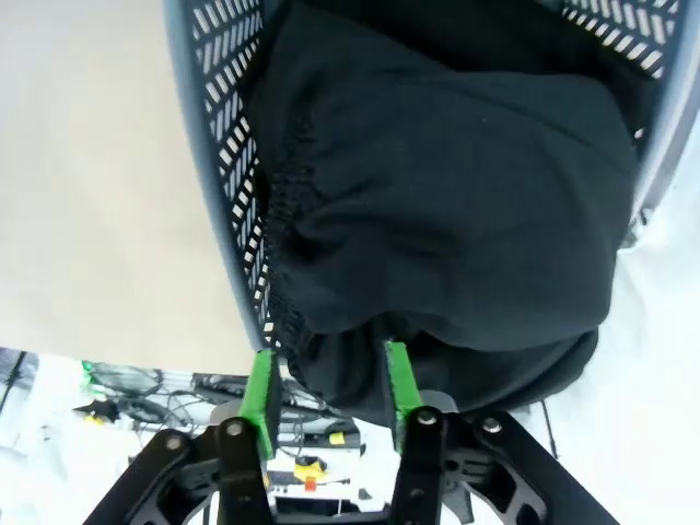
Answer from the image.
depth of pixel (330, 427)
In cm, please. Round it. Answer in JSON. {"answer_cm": 102}
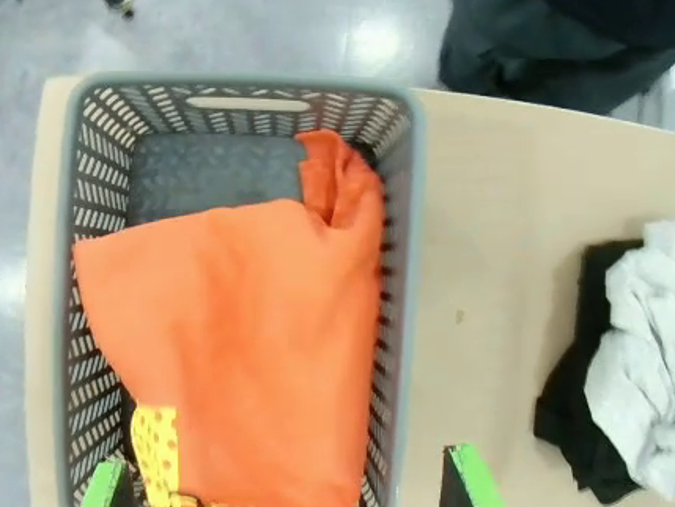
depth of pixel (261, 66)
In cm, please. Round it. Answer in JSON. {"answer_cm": 135}
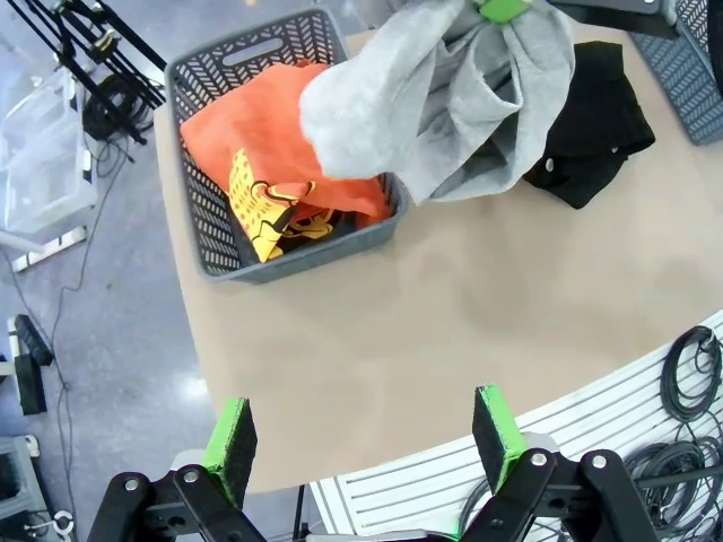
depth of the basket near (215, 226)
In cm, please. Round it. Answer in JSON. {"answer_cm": 46}
